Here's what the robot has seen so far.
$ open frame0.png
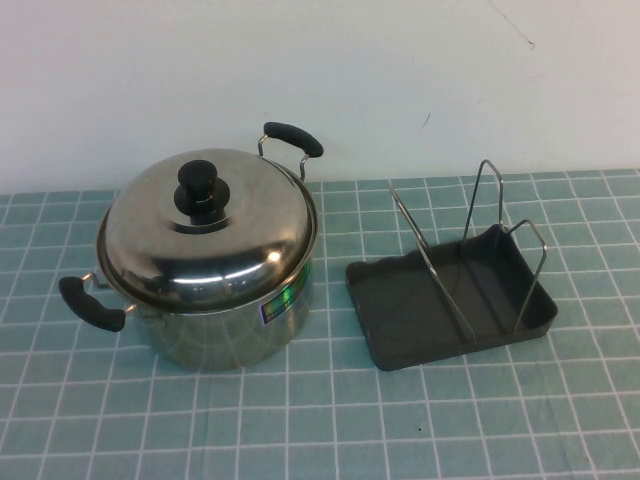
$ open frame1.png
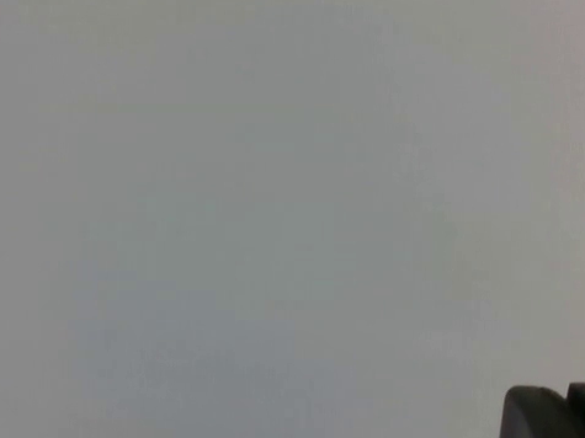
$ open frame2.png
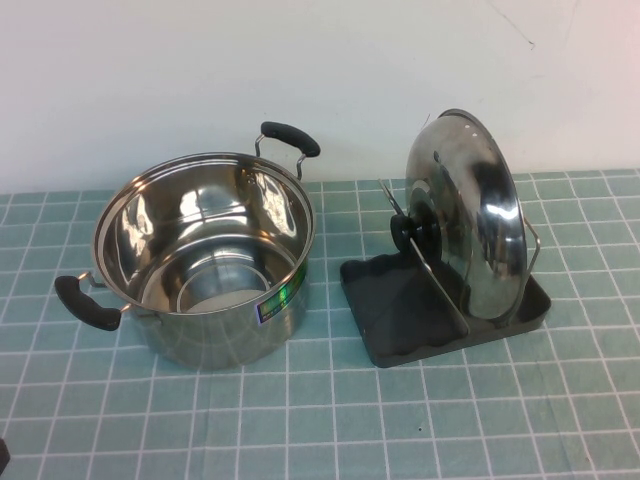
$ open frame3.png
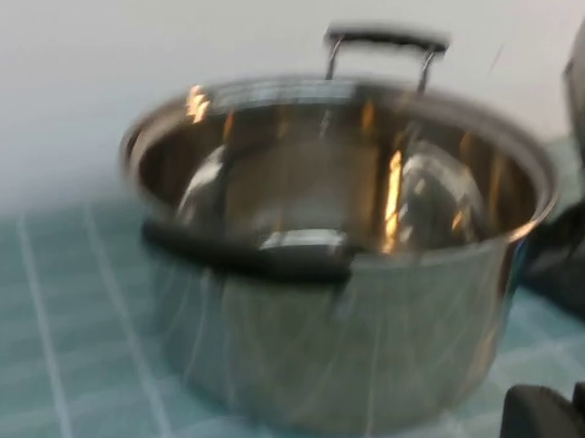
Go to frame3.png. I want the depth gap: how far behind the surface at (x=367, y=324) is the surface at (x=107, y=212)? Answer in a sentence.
Subtracting the depth of the surface at (x=367, y=324) from that of the surface at (x=107, y=212) gives 10 inches.
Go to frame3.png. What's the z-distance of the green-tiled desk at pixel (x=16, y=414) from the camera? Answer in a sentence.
The picture puts the green-tiled desk at pixel (x=16, y=414) at a depth of 16 inches.
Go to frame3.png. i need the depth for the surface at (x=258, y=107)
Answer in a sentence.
The picture puts the surface at (x=258, y=107) at a depth of 20 inches.
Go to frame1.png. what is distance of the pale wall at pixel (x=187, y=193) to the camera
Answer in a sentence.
The range from the camera to the pale wall at pixel (x=187, y=193) is 22 inches.
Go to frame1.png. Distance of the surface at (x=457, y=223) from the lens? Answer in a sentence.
The surface at (x=457, y=223) is at a depth of 23 inches.
